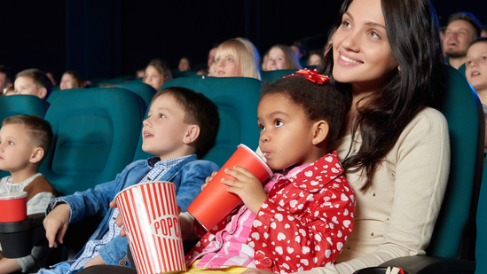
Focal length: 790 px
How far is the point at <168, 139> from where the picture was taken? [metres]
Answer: 1.94
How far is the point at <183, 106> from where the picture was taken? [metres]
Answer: 1.95
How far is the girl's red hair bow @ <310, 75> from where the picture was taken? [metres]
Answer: 1.63
